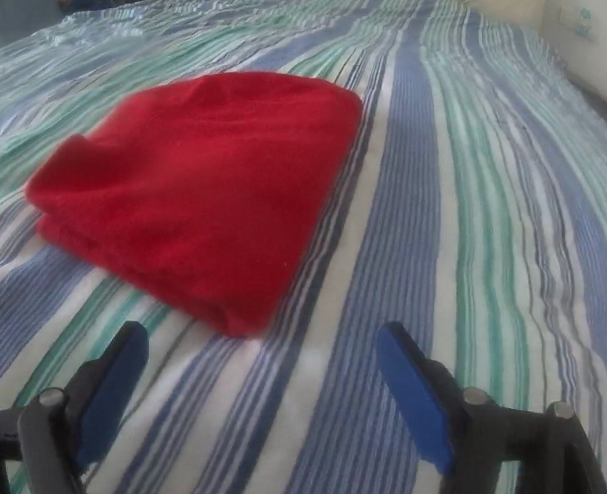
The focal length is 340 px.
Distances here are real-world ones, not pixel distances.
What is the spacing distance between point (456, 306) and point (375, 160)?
139 millimetres

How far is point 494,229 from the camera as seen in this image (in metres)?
0.226

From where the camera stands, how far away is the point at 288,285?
17.4 centimetres

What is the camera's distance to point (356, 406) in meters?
0.136

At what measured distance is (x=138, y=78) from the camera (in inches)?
14.85

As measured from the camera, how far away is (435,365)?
3.47 inches

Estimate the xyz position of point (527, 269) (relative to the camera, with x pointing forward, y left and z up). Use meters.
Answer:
(0.206, -0.160, -0.017)

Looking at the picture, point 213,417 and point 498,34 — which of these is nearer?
point 213,417

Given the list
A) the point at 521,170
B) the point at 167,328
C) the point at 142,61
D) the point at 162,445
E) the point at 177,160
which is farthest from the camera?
the point at 142,61

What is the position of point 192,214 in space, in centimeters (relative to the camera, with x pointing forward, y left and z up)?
(18.0, 6.1, 1.8)

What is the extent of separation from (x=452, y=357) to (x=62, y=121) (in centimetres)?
41.0

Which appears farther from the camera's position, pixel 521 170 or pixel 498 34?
pixel 498 34

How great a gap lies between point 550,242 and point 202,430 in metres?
0.276

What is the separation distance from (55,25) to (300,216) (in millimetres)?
1258

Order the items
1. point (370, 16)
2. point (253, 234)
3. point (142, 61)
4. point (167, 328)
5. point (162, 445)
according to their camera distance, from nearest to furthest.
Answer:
point (162, 445), point (167, 328), point (253, 234), point (142, 61), point (370, 16)

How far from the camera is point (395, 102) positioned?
35.6cm

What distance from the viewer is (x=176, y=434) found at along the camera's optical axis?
11.8 cm

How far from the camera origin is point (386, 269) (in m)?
0.191

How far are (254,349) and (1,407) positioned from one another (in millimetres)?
134

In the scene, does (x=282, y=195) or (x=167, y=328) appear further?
(x=282, y=195)

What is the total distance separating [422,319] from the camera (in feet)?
0.562

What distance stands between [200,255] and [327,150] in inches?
4.81

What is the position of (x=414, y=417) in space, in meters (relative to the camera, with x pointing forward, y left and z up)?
(0.082, -0.032, -0.046)
